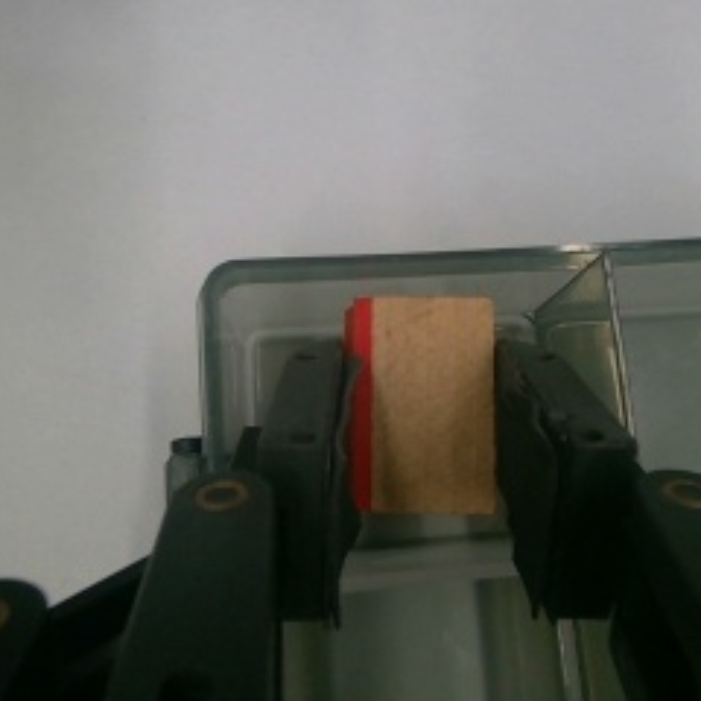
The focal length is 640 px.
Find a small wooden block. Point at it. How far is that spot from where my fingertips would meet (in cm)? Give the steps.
Where the fingertips would meet: pixel (417, 387), depth ~ 11.2 cm
Small wooden block: pixel (416, 337), depth ~ 8.8 cm
Forward = object depth - fingertip depth = 8.8 - 11.2 = -2.4 cm
Right of the fingertips ~ -0.2 cm
Down from the fingertips ~ -0.8 cm
Straight-line distance = sqrt(forward**2 + right**2 + down**2) = sqrt((-2.4)**2 + (-0.2)**2 + (-0.8)**2) = 2.5 cm
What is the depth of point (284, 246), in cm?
14.4
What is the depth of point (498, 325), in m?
0.129
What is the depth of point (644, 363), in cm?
14.2
